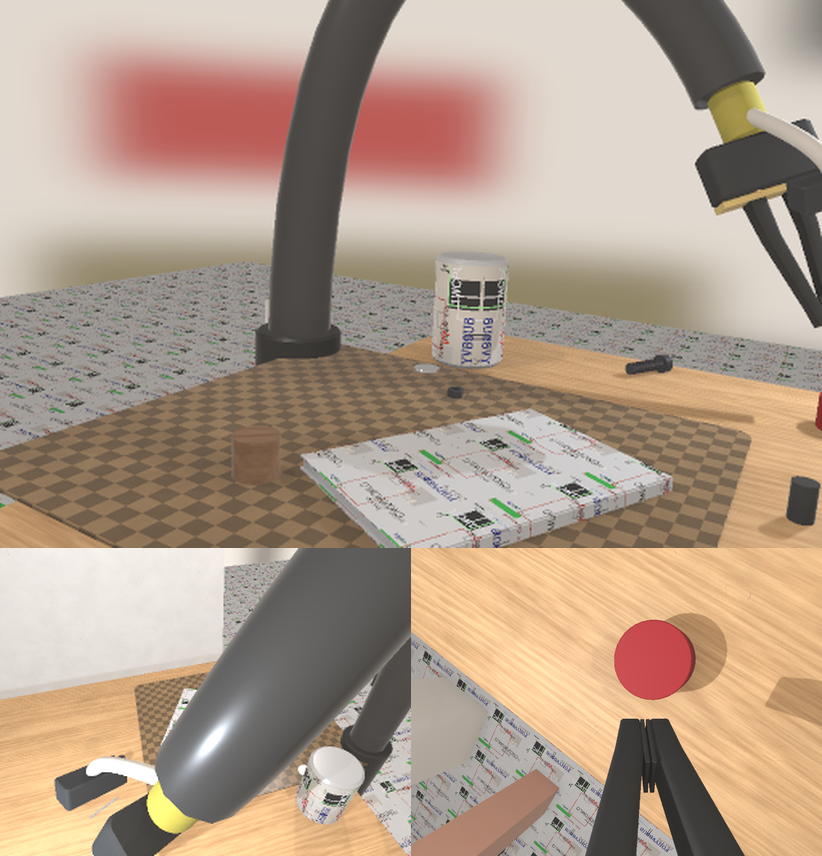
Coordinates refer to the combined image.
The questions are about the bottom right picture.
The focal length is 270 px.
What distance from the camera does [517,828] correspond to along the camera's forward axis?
42.20 inches

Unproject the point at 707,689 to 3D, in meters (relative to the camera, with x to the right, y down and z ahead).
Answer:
(0.059, -0.008, 0.178)

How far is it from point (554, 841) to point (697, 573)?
1460mm

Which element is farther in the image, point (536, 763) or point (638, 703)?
point (536, 763)

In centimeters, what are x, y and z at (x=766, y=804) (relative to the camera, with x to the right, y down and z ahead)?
(9.7, 6.7, 17.6)

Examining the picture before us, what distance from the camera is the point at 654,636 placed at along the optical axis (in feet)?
0.52

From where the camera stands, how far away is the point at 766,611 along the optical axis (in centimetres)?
16.0

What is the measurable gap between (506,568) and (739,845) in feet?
0.88

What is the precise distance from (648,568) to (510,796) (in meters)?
1.13

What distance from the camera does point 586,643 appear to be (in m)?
0.20

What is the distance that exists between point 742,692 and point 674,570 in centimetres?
8.9

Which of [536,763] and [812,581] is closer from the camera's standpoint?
[812,581]

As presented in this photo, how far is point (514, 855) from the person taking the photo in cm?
146.2

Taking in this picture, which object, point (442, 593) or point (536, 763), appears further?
point (536, 763)

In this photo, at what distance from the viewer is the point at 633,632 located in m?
0.16

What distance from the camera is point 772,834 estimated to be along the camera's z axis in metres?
0.18

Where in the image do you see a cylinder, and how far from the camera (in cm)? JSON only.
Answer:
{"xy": [654, 659], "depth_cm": 15.9}

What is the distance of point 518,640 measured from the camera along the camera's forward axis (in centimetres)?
22.4
